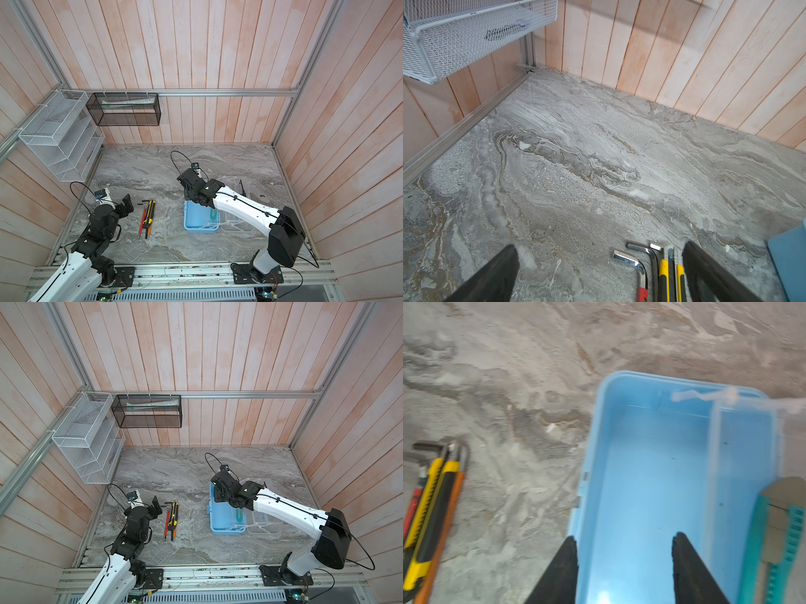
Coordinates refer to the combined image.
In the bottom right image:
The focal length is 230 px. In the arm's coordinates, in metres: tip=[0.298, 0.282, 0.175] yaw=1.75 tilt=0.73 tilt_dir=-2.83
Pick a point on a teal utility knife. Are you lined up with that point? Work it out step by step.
Teal utility knife: pixel (774, 546)
Spot straight below the gripper: (634, 507)
Error right in the picture ≈ 0.100 m
Error up in the picture ≈ -0.015 m
Picture right, in the arm's axes = (cos(yaw), sin(yaw)) = (cos(1.75), sin(1.75)) = (-0.178, 0.984)
Picture up, in the arm's axes = (-sin(yaw), cos(yaw)) = (-0.984, -0.178)
Move = error right × picture right + error up × picture up = 0.100 × (-0.178, 0.984) + (-0.015) × (-0.984, -0.178) = (-0.003, 0.101) m
Goal = tip + move = (0.298, 0.282) + (-0.003, 0.101) = (0.295, 0.383) m
Length of the move = √((-0.003)² + 0.101²) = 0.101 m
Lined up (within 0.02 m)? 0.101 ≥ 0.02, so no
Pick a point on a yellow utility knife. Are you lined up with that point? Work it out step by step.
Yellow utility knife: pixel (424, 528)
Spot straight below the gripper: (634, 507)
Error right in the picture ≈ -0.225 m
Error up in the picture ≈ -0.019 m
Picture right, in the arm's axes = (cos(yaw), sin(yaw)) = (cos(1.75), sin(1.75)) = (-0.178, 0.984)
Picture up, in the arm's axes = (-sin(yaw), cos(yaw)) = (-0.984, -0.178)
Move = error right × picture right + error up × picture up = -0.225 × (-0.178, 0.984) + (-0.019) × (-0.984, -0.178) = (0.059, -0.218) m
Goal = tip + move = (0.298, 0.282) + (0.059, -0.218) = (0.357, 0.064) m
Length of the move = √(0.059² + (-0.218)²) = 0.226 m
Lined up (within 0.02 m)? 0.226 ≥ 0.02, so no
